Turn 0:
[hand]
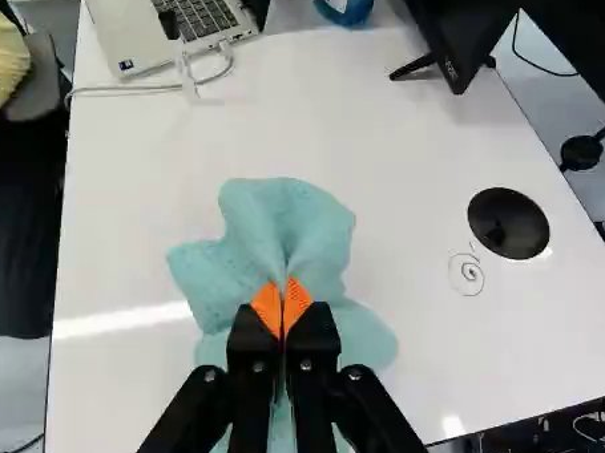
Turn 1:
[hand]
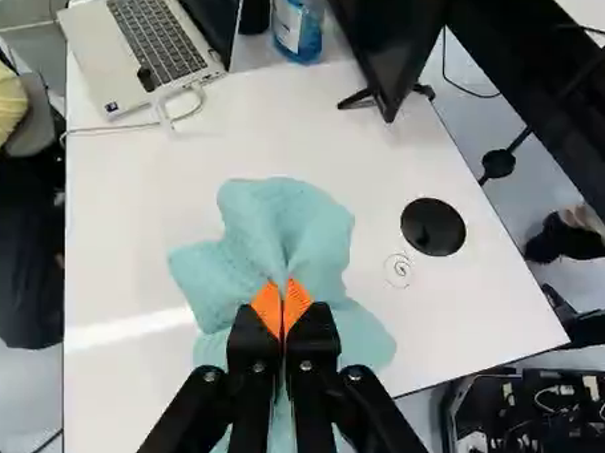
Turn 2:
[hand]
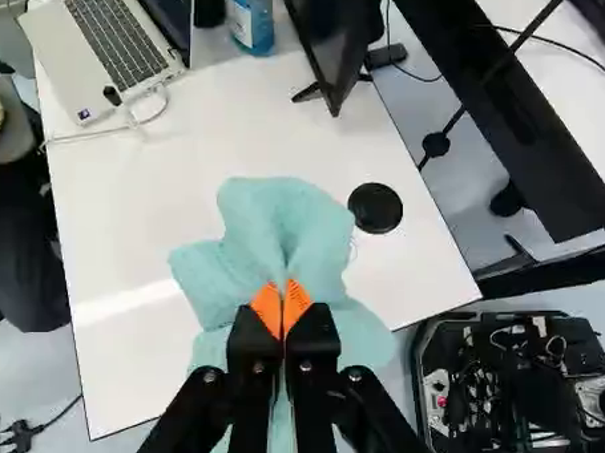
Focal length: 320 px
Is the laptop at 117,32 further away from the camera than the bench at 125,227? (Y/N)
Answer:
Y
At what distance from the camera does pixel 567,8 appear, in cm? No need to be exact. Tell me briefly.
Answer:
From the viewpoint of this photo, pixel 567,8 is 46cm away.
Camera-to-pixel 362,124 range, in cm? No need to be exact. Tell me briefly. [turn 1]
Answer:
Pixel 362,124 lies at roughly 53cm from the camera.
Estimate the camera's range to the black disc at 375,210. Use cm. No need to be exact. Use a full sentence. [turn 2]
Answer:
The range from the camera to the black disc at 375,210 is 53cm.
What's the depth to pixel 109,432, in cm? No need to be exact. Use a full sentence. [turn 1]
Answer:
Relative to the camera, pixel 109,432 sits at a depth of 33cm.
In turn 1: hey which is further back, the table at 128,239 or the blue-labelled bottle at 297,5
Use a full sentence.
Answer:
Comparing how far the table at 128,239 and the blue-labelled bottle at 297,5 are from the camera, the farther is the blue-labelled bottle.
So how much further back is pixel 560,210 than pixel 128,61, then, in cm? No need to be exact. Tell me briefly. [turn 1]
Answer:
Pixel 560,210 sits deeper in the scene than pixel 128,61, by 72cm.
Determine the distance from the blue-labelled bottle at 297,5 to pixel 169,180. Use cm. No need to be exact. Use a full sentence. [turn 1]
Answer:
The 3D distance between the blue-labelled bottle at 297,5 and pixel 169,180 comes to 33cm.
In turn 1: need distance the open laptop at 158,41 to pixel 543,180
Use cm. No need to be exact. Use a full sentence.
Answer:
Between the open laptop at 158,41 and pixel 543,180, the distance is 157cm.
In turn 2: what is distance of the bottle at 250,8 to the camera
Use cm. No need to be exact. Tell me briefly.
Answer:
Measured from the camera, the bottle at 250,8 is 53cm away.
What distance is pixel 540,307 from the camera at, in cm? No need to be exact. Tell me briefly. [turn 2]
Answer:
Pixel 540,307 appears at a camera distance of 127cm.
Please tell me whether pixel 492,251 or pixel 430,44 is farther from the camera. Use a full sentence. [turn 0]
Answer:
In terms of distance to the camera, between pixel 492,251 and pixel 430,44 the larger belongs to pixel 430,44.
